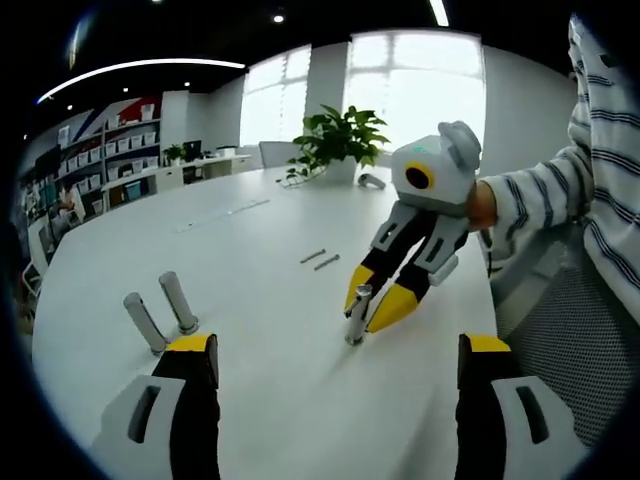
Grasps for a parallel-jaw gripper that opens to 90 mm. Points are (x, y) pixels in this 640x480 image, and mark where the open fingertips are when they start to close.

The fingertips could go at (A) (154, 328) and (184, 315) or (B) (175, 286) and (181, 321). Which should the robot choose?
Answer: B

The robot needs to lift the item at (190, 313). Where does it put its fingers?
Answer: [[163, 308], [192, 296]]

